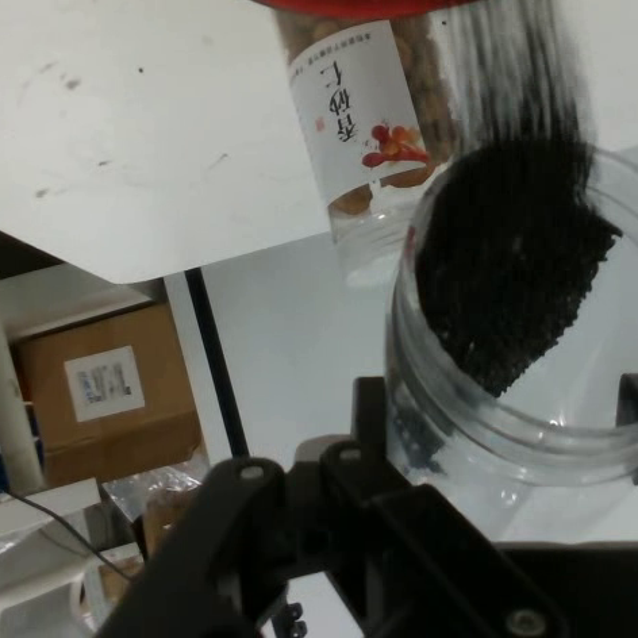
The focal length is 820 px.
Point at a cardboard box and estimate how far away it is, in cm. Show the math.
Position in the image: (99, 381)
Opposite edges: (91, 324), (129, 474)
Size in pixels = √((129 − 91)² + (474 − 324)²) = 155 px
True size ≈ 24.1 cm
Depth = focal length × true size / size in pixels = 820 × 24.1 / 155 = 127.5 cm
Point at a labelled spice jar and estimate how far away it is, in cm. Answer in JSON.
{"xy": [361, 138], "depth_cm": 30.7}
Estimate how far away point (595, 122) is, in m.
0.641
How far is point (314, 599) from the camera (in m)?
1.041
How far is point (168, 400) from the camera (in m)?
1.277
